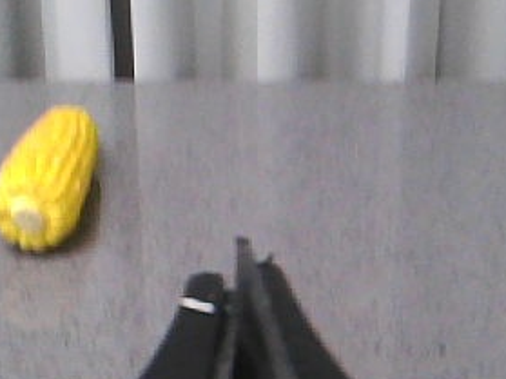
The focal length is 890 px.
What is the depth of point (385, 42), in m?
0.795
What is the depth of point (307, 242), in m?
0.516
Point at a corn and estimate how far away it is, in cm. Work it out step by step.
Location: (40, 185)
Edge pixels: (3, 163), (88, 190)
Span in the image = √((88 - 3)² + (190 - 163)²) = 89 px
Real span ≈ 5.1 cm
Distance from the camera = focal length × real span / span in the image = 890 × 5.1 / 89 = 51.0 cm
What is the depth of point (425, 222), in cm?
53.7
